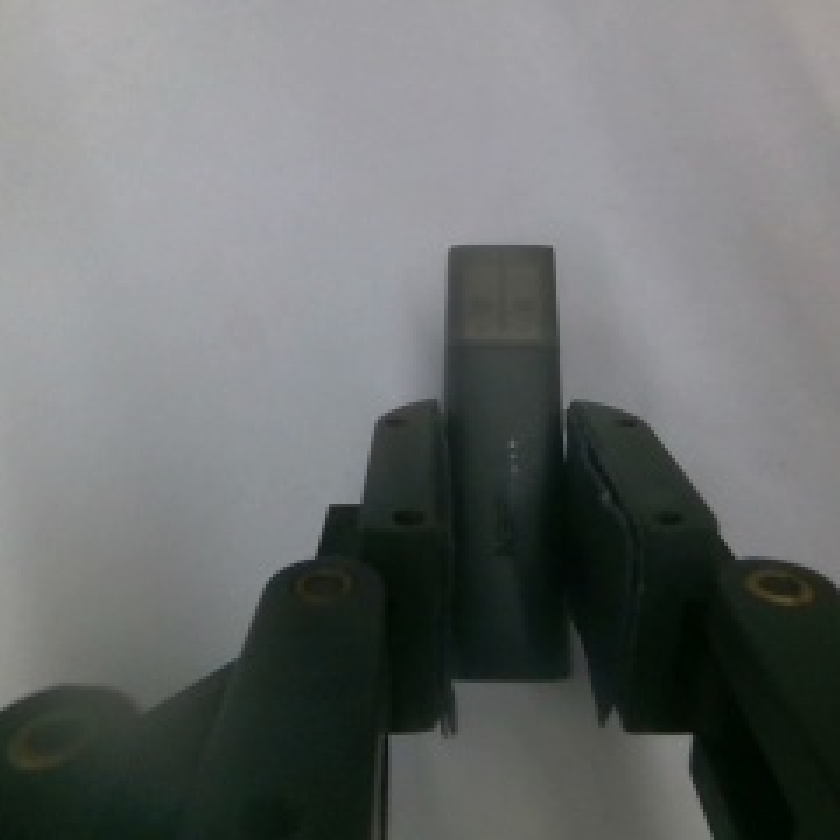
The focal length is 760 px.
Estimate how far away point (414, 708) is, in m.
0.076
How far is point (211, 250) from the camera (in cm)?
14.6
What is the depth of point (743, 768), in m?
0.063
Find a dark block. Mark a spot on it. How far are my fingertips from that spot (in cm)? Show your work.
Where the fingertips would meet: pixel (496, 463), depth ≈ 11.2 cm
Dark block: pixel (502, 456), depth ≈ 8.8 cm
Forward = object depth − fingertip depth = 8.8 − 11.2 = -2.4 cm
Right of the fingertips ≈ -0.1 cm
Down from the fingertips ≈ -0.2 cm
Straight-line distance = √(forward² + right² + down²) = √((-2.4)² + (-0.1)² + (-0.2)²) = 2.4 cm
